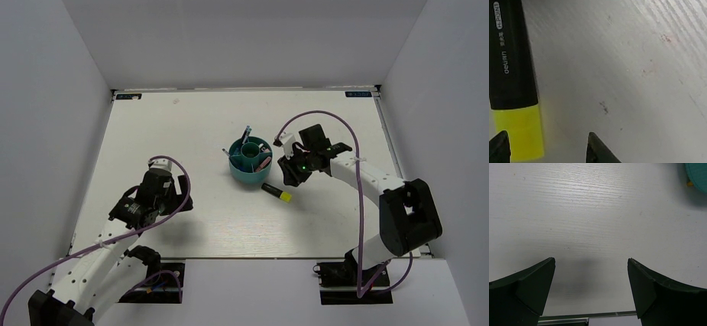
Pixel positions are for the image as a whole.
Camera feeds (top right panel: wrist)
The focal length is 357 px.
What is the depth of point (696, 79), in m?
0.197
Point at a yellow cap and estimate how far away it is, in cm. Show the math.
Pixel: (523, 130)
Edge pixels: (516, 108), (522, 160)
Size in pixels = √((522 - 516)² + (160 - 108)²) = 52 px
Real size ≈ 3.1 cm
Depth = focal length · real size / size in pixels = 357 · 3.1 / 52 = 21.3 cm
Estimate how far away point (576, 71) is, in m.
0.204
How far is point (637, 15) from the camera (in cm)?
19.2
